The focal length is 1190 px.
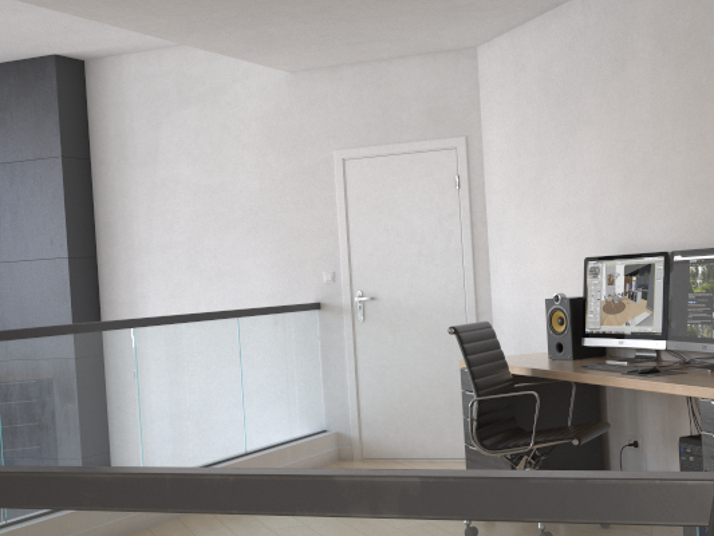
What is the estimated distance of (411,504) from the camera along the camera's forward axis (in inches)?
53.4

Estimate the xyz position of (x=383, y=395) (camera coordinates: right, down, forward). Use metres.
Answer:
(0.18, 0.87, 8.06)

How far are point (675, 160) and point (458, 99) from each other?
2439 millimetres

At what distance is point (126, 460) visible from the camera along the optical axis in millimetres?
6369

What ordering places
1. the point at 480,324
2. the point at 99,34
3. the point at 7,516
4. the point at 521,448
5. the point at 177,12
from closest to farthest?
the point at 7,516
the point at 521,448
the point at 480,324
the point at 177,12
the point at 99,34

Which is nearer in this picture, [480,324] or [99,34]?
[480,324]

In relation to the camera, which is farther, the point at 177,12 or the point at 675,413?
the point at 177,12

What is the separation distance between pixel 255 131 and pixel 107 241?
59.1 inches

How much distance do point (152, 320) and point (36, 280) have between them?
2702 mm

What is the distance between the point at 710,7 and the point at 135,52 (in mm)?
4908

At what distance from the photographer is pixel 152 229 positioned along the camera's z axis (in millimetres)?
8910

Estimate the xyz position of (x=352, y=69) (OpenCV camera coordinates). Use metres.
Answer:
(-0.02, -1.35, 8.13)

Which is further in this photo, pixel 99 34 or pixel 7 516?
pixel 99 34

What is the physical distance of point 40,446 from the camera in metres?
5.82

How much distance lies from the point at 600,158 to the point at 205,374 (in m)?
2.62

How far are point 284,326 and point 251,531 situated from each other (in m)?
6.41

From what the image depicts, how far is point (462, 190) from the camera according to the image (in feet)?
25.5

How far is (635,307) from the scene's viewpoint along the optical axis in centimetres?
570

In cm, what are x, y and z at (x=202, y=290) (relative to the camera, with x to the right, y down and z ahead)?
(-111, 16, 872)

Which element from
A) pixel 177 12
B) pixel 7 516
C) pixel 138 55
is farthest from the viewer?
pixel 138 55

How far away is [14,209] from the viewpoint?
907 cm

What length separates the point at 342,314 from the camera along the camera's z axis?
26.9ft

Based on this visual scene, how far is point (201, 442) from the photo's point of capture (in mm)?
6975
